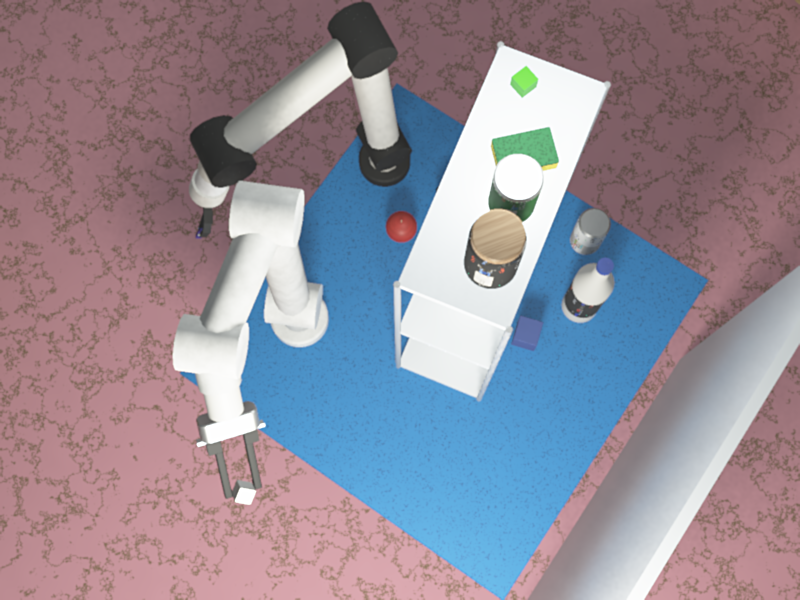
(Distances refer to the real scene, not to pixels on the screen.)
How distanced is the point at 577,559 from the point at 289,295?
35.17 inches

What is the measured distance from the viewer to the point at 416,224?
229.4 cm

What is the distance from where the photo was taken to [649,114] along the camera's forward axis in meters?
3.066

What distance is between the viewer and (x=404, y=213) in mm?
2284

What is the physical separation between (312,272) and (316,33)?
1086 mm

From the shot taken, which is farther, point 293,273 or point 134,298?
point 134,298

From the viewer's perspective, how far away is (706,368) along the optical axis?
2.321 m

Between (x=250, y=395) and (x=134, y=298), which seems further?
(x=134, y=298)

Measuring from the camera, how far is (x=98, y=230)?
2.983m

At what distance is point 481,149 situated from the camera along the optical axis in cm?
168.5

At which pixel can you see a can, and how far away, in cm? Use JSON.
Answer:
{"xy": [516, 186], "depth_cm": 155.3}

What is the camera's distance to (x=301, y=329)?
2223 millimetres

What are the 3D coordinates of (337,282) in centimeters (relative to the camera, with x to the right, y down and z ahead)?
(-13.3, -3.7, 230.5)

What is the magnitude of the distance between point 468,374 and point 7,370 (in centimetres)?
135.0

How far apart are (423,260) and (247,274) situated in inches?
10.80

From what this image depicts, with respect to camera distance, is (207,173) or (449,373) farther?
(449,373)

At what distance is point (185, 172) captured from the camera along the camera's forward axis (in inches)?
119.07

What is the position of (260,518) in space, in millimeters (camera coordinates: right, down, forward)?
(-359, 562, 2790)

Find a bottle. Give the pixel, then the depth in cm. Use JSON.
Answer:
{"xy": [588, 291], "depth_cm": 208.7}
